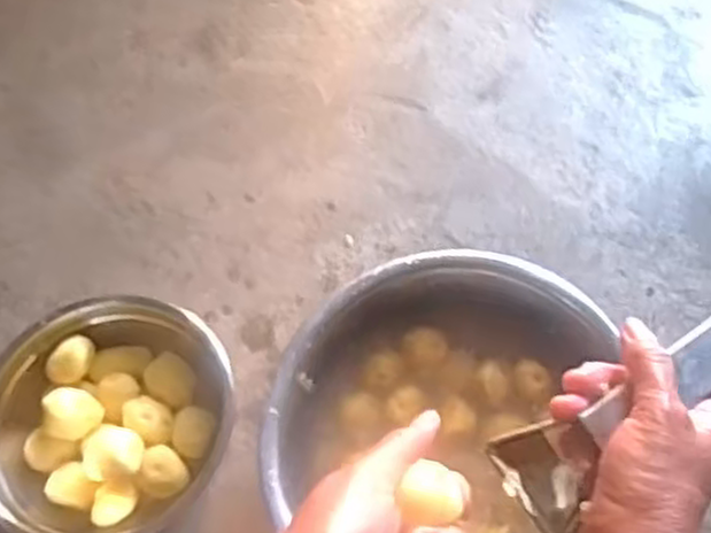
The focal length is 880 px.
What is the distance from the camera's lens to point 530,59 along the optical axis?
88.3 centimetres

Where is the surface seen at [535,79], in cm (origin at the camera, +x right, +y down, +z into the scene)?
(18.2, -18.9, 87.2)

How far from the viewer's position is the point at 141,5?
93.3 centimetres

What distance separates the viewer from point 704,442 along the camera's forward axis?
398mm

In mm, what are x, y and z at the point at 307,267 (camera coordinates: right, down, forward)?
(-42, 0, 803)

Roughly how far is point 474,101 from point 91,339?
0.414m

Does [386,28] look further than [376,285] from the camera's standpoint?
Yes

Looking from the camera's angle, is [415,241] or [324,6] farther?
[324,6]

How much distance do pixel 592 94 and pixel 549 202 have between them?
136 mm

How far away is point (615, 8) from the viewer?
2.974ft

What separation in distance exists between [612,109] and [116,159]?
48.4 centimetres

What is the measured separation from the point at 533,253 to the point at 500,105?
0.162 m

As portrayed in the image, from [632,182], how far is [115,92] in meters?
0.512

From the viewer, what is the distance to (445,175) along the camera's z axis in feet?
2.747

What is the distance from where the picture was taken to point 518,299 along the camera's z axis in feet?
2.344

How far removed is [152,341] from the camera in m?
0.761

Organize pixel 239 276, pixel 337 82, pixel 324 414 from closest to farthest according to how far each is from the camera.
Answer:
pixel 324 414 → pixel 239 276 → pixel 337 82

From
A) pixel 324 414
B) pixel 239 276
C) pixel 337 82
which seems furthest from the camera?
pixel 337 82

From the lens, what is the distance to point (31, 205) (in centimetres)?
84.5

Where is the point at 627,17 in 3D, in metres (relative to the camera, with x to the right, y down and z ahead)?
(0.288, -0.264, 0.900)

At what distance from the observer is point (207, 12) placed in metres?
0.926

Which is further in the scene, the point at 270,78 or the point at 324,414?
the point at 270,78

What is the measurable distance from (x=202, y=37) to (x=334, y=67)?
0.139m
